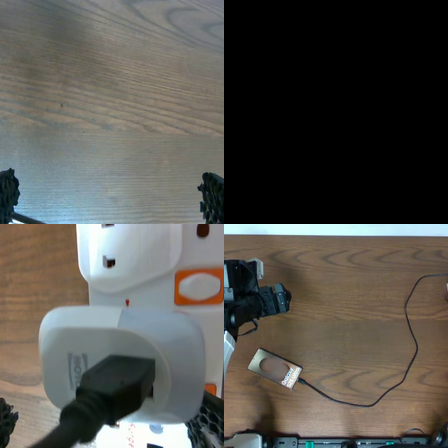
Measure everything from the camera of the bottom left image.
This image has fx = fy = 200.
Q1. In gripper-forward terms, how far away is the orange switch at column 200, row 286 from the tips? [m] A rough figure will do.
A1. 0.02 m

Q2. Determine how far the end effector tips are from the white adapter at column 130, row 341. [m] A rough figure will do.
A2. 0.04 m

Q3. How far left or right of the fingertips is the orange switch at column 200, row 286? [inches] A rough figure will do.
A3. 2 in right

